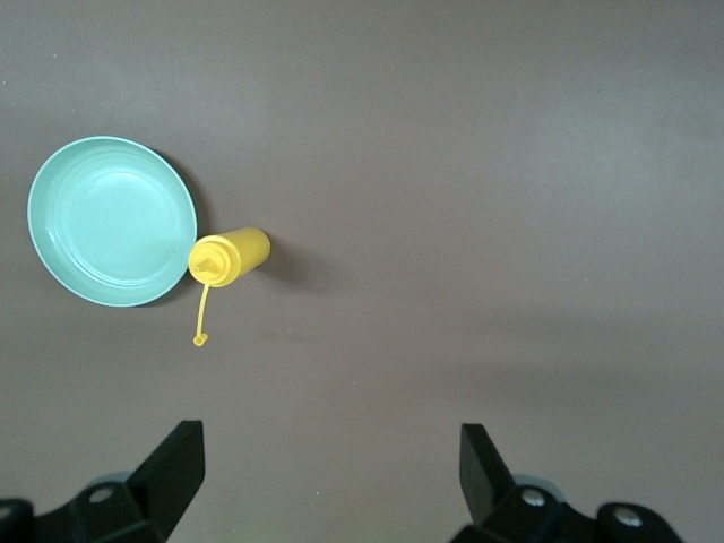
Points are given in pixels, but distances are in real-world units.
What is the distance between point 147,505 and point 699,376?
65.8cm

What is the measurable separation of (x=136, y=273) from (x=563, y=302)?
527 millimetres

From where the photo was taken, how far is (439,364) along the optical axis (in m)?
0.556

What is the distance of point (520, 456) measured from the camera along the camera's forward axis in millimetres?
579

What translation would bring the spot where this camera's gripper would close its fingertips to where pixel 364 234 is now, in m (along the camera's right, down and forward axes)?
(0.011, -0.106, 0.362)

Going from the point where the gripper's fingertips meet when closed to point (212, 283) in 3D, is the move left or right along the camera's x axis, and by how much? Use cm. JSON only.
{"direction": "left", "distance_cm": 12.6}

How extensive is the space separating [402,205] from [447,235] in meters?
0.066

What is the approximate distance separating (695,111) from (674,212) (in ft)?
0.375

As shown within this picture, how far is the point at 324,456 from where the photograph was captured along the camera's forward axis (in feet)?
1.921

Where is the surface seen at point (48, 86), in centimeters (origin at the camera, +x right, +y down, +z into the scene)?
(-36.8, -21.7, 50.4)

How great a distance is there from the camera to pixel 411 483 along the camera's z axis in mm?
590

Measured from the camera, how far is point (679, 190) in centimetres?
51.1

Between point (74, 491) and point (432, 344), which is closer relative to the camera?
point (432, 344)

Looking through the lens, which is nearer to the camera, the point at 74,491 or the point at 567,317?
the point at 567,317

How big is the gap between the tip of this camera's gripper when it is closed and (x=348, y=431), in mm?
440

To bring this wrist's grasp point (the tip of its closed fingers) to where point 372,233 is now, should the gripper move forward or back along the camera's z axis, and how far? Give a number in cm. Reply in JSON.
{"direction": "forward", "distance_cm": 36.1}

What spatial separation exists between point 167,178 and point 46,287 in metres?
0.222

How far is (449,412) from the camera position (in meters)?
0.569

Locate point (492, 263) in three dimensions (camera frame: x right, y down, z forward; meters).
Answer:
(0.155, -0.013, 0.531)

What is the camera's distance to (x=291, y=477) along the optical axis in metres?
0.593

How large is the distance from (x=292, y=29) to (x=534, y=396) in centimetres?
53.1

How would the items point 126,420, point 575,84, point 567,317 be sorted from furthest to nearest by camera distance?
point 126,420, point 567,317, point 575,84

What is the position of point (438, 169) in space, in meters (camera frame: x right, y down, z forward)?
(0.086, -0.122, 0.511)

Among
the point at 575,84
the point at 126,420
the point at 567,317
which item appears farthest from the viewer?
the point at 126,420

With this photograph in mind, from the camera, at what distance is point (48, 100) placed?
0.507 meters

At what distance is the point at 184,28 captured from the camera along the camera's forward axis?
19.24 inches

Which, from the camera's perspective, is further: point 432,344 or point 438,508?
point 438,508
